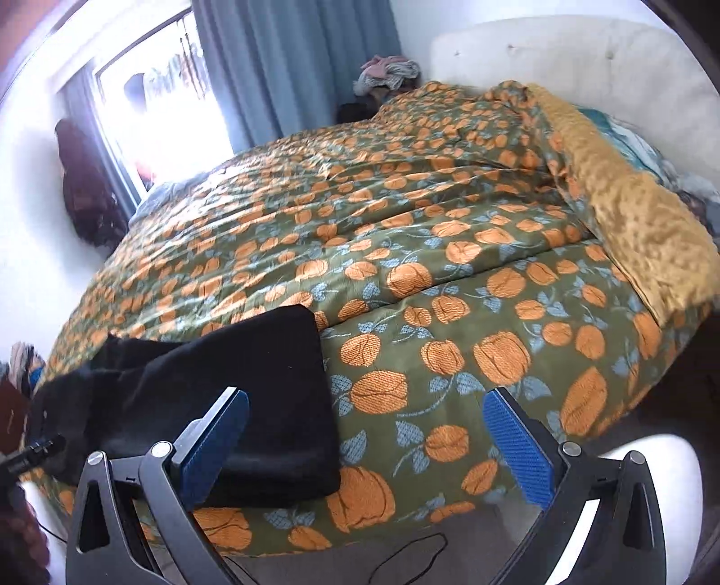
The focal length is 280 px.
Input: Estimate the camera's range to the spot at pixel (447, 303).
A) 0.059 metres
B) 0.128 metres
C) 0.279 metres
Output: C) 0.279 metres
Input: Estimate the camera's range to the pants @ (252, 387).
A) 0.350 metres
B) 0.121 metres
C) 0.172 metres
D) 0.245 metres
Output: D) 0.245 metres
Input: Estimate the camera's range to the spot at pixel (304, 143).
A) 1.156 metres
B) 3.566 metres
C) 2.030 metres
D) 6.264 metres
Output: A) 1.156 metres
